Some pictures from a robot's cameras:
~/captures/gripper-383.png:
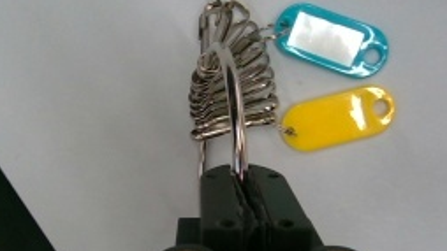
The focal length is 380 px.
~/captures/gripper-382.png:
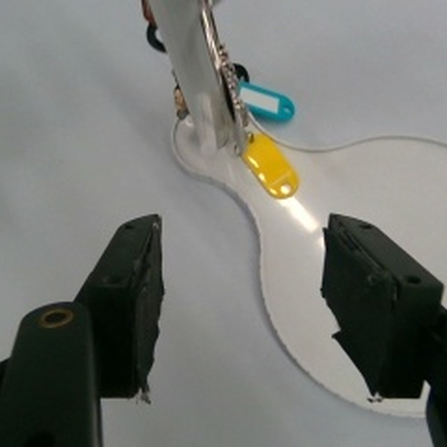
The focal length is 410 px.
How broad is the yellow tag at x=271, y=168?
22 millimetres
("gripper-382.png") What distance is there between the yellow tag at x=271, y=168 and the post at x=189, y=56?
112 millimetres
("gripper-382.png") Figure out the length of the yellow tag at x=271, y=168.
47 millimetres
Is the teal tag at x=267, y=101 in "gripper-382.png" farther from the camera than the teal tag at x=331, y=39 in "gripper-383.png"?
yes
